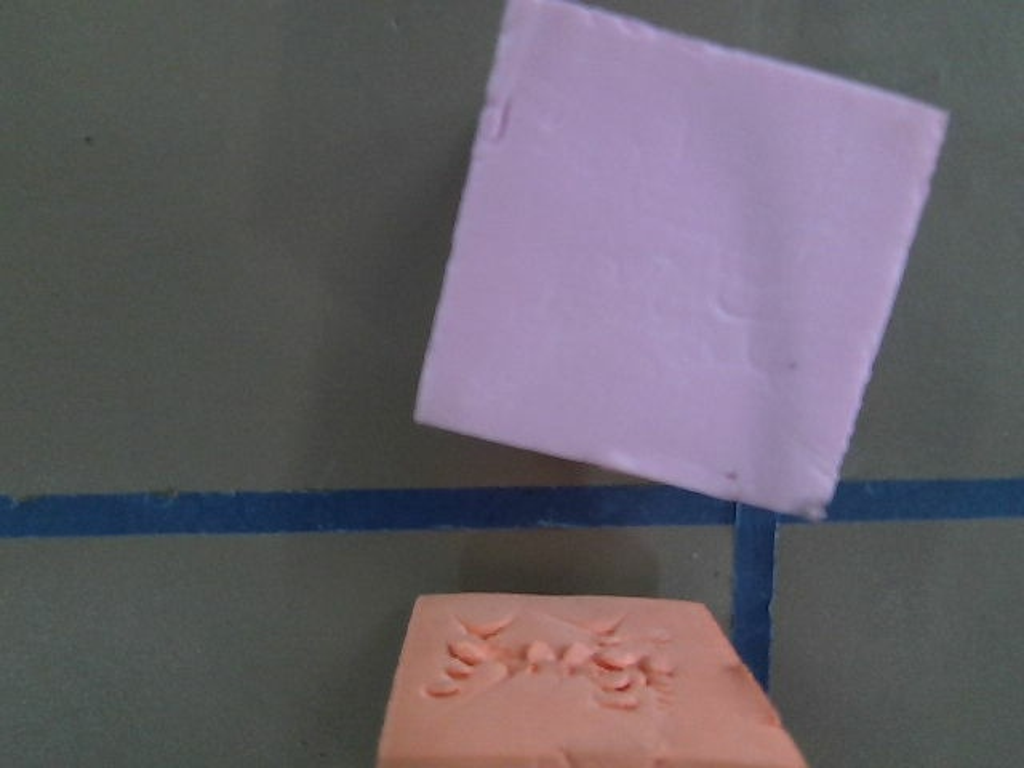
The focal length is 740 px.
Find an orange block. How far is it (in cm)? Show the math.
Location: (509, 680)
Edge pixels: (394, 680), (754, 680)
Size in pixels = 754 - 394 = 360 px
Real size ~ 5.8 cm
Depth = focal length * real size / size in pixels = 740 * 5.8 / 360 = 11.9 cm
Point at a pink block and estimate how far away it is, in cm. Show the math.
Location: (692, 212)
Edge pixels: (463, 204), (890, 310)
Size in pixels = sqrt((890 - 463)**2 + (310 - 204)**2) = 440 px
Real size ~ 6.1 cm
Depth = focal length * real size / size in pixels = 740 * 6.1 / 440 = 10.3 cm
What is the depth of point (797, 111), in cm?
9.9
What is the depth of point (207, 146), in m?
0.155
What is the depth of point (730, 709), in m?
0.114
